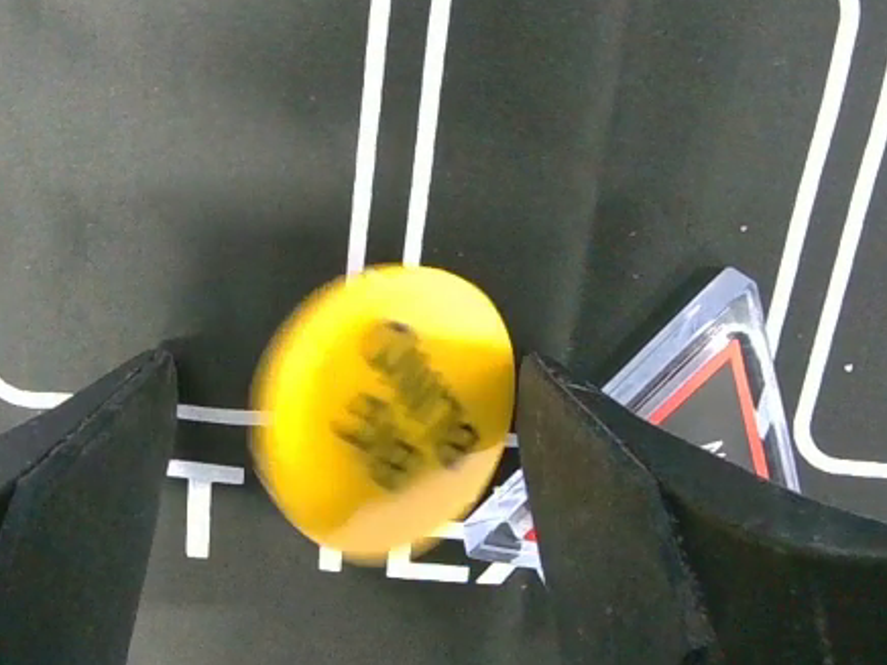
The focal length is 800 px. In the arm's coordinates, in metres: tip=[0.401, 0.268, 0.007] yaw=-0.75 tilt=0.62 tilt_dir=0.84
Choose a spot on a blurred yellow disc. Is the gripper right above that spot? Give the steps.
Blurred yellow disc: pixel (383, 413)
Going straight down, the gripper lands at: (346, 372)
Offset right in the image ≈ 0.007 m
Offset up in the image ≈ -0.003 m
Image right, in the arm's axes = (cos(yaw), sin(yaw)) = (cos(-0.75), sin(-0.75)) = (0.732, -0.682)
Image up, in the arm's axes = (-sin(yaw), cos(yaw)) = (0.682, 0.732)
Move = offset right × image right + offset up × image up = 0.007 × (0.732, -0.682) + (-0.003) × (0.682, 0.732) = (0.003, -0.007) m
Goal = tip + move = (0.401, 0.268) + (0.003, -0.007) = (0.404, 0.261) m
Distance to move = √(0.003² + (-0.007)²) = 0.008 m
Lined up (within 0.02 m)? 0.008 < 0.02, so yes
